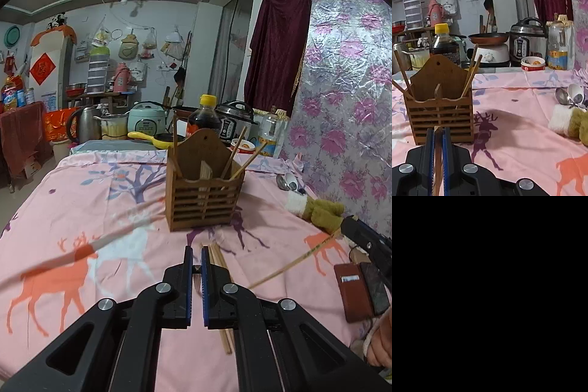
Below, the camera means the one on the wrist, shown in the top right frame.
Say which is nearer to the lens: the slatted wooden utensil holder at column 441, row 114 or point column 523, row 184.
point column 523, row 184
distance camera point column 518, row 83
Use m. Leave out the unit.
0.708
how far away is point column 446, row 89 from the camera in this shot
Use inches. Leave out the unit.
15.9
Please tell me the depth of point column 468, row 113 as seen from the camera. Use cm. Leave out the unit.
38.0
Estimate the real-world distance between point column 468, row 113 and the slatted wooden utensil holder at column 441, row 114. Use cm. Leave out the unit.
5.6
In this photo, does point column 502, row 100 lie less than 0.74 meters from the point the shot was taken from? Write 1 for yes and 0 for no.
1
